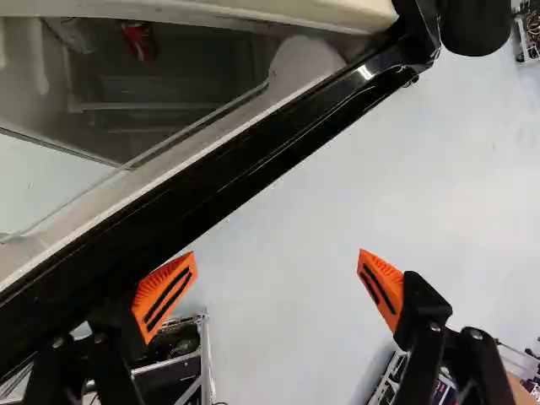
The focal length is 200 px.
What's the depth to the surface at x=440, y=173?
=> Somewhere near 137.8 centimeters.
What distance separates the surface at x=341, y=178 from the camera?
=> Depth: 109.4 centimeters.
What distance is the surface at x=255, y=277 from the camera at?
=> 96.3 centimeters from the camera.
